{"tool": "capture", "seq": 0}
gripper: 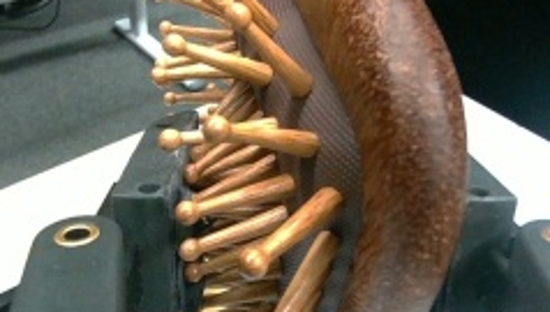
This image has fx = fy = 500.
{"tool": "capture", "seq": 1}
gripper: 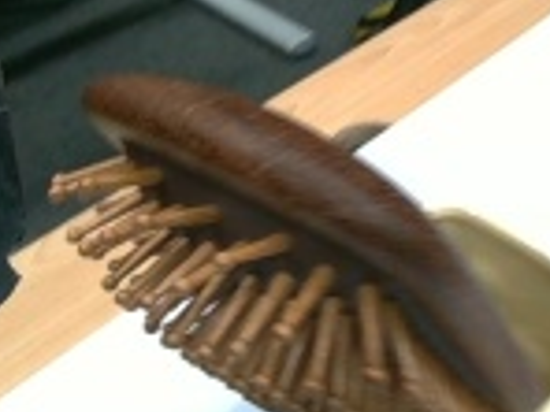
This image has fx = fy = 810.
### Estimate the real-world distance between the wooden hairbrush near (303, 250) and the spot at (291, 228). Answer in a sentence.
It comes to 5 mm.

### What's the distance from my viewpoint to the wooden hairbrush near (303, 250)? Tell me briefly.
Approximately 133 mm.

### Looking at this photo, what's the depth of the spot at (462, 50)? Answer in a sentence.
I'd estimate 546 mm.

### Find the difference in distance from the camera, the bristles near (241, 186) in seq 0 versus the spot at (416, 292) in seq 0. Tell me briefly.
Roughly 22 mm.

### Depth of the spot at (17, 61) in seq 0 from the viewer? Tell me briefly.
Approximately 1684 mm.

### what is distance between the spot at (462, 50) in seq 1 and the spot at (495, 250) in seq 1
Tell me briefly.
~315 mm

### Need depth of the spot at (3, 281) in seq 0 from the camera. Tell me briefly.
322 mm.

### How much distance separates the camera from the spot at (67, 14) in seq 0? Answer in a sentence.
That's 1959 mm.

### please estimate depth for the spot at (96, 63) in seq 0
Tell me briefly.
Estimated at 1723 mm.

